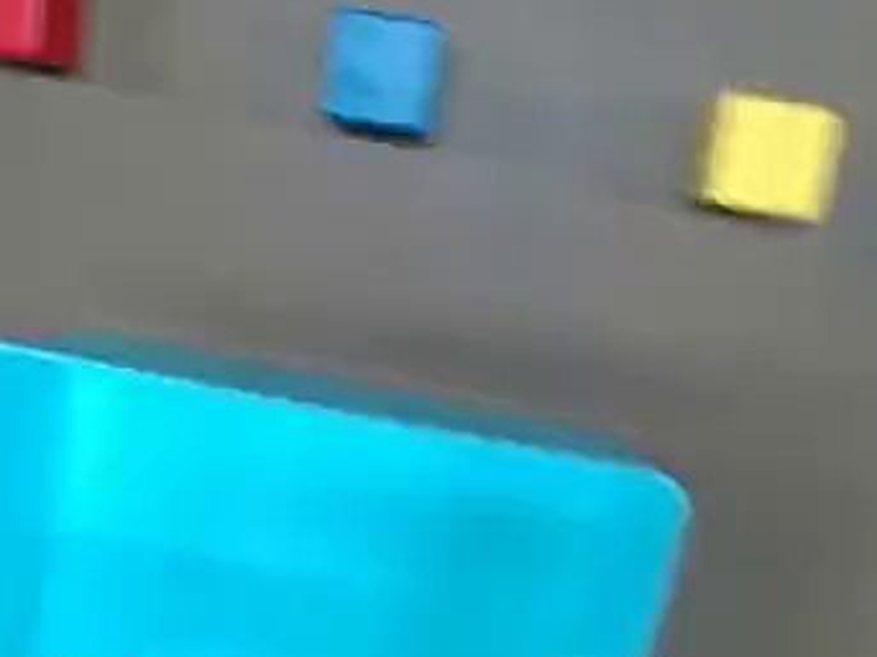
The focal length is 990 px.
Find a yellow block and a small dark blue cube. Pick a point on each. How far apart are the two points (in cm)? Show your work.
Yellow block: pixel (770, 162), depth ≈ 44.8 cm
Small dark blue cube: pixel (384, 60), depth ≈ 44.7 cm
Difference in the image plane ≈ 18.1 cm
Depth difference = 44.8 - 44.7 = 0.1 cm
Straight-line distance = √(difference in the image plane² + depth difference²) = √(18.1² + 0.1²) = 18.1 cm
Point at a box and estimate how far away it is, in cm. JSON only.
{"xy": [349, 591], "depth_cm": 54.7}
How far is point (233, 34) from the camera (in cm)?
49.5
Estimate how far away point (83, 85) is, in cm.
50.3
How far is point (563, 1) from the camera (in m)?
0.485
